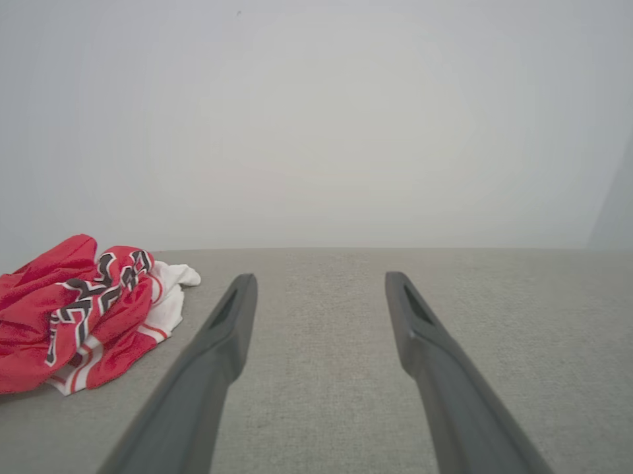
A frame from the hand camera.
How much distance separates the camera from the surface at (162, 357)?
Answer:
11.5 in
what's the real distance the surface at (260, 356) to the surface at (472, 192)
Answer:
21.5 in
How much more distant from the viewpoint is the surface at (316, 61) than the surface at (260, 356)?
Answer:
8.8 in
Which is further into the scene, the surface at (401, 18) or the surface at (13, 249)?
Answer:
The surface at (13, 249)
